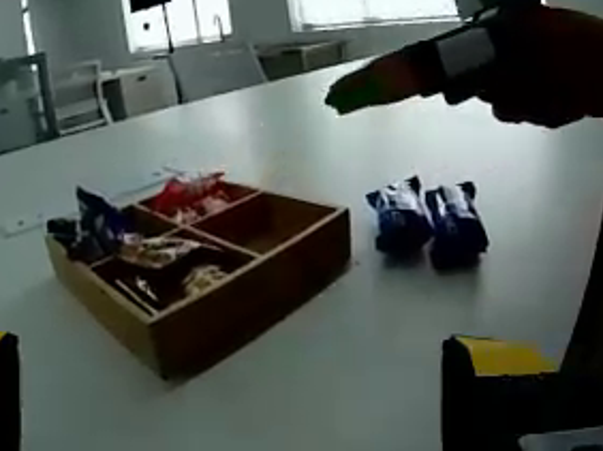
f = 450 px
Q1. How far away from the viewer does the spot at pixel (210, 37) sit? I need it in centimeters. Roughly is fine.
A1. 353 centimeters

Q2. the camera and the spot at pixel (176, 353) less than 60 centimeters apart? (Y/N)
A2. Y

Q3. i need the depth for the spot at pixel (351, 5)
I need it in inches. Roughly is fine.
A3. 101 inches

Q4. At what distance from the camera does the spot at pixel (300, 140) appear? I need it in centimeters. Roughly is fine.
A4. 79 centimeters

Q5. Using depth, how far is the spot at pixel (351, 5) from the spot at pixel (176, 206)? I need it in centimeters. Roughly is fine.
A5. 257 centimeters

